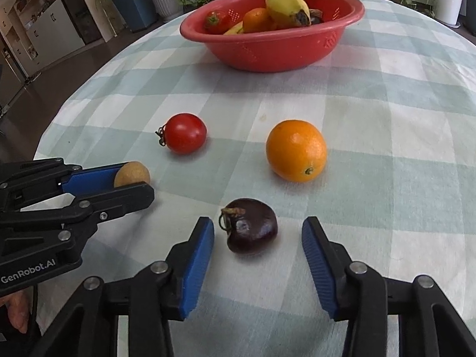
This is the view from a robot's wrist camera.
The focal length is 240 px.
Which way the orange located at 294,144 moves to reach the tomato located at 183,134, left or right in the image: left.
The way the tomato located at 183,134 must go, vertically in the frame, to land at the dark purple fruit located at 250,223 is down.
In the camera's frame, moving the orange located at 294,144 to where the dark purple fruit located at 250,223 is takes 24 millimeters left, 39 millimeters down and 14 millimeters back.
